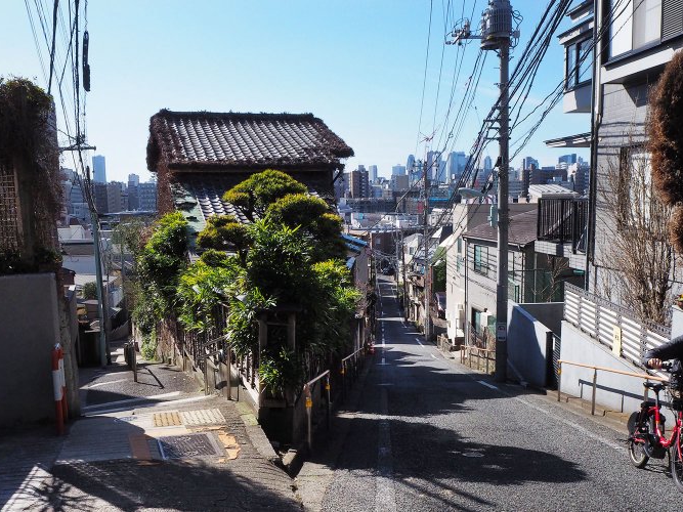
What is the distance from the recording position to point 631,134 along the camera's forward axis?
12.8 m

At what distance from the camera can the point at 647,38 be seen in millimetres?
11939

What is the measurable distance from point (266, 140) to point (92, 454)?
15.4 m

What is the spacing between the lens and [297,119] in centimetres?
2234

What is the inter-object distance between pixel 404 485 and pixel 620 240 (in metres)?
8.91

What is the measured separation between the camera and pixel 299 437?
8.06 m

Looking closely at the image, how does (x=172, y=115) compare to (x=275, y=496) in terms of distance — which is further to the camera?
(x=172, y=115)

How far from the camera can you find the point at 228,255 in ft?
44.4

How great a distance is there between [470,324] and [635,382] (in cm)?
2125

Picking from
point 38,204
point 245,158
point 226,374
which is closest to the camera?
point 38,204

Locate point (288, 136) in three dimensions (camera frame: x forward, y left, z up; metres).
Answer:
(20.94, 1.81, 4.06)

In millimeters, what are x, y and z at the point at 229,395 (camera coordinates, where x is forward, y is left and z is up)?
(8928, 1624, -2032)

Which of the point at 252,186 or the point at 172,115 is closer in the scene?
the point at 252,186

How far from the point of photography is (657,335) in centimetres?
934

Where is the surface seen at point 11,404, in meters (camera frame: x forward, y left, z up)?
(6.96, 3.77, -1.71)

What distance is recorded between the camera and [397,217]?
78.5 m

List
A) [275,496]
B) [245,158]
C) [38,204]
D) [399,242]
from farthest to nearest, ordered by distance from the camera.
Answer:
[399,242]
[245,158]
[38,204]
[275,496]

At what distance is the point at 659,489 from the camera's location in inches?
234

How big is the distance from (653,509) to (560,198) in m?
13.6

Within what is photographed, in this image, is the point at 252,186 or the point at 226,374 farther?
the point at 252,186

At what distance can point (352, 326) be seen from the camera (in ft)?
53.4

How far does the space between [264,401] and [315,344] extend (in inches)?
39.2

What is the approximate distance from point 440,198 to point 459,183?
40101 millimetres
